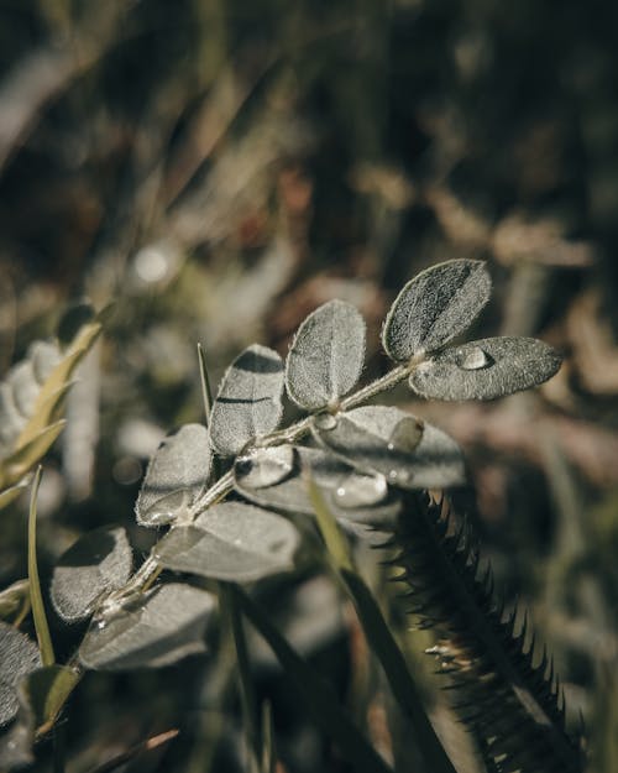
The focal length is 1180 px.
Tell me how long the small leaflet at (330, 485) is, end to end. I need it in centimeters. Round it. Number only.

1

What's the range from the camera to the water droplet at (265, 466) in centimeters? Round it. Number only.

8

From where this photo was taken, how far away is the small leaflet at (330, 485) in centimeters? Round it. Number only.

8

